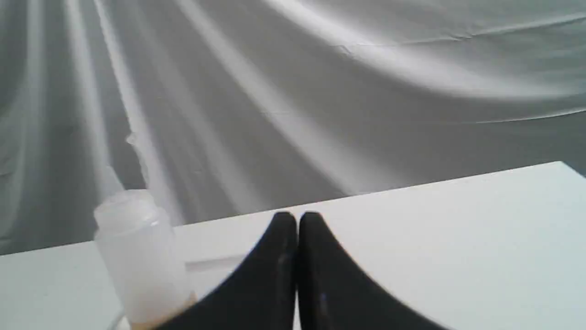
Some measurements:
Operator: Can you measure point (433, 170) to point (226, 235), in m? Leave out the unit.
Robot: 0.422
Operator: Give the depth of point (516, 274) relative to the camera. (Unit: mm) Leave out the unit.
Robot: 451
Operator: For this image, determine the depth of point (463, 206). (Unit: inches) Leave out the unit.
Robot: 24.4
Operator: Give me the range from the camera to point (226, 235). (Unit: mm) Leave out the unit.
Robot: 658
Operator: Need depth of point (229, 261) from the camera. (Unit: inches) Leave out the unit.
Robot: 22.9
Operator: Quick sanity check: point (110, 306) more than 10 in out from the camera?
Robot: Yes.
